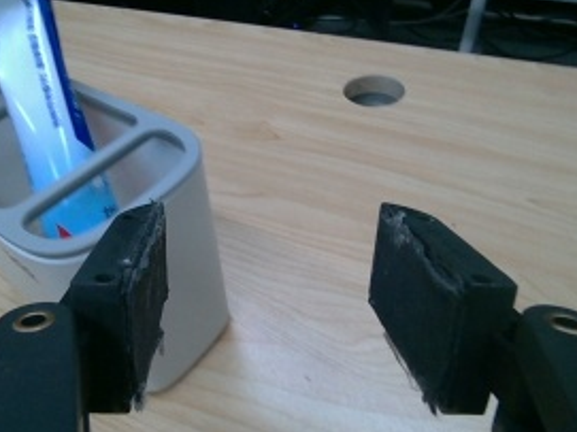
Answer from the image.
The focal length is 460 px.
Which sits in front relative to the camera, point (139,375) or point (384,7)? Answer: point (139,375)
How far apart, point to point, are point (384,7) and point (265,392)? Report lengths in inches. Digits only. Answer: 65.8
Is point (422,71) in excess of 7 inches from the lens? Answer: Yes
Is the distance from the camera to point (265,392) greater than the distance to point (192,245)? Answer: Yes
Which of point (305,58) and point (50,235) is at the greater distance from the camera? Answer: point (305,58)
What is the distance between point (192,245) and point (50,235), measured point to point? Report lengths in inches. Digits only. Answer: 2.2
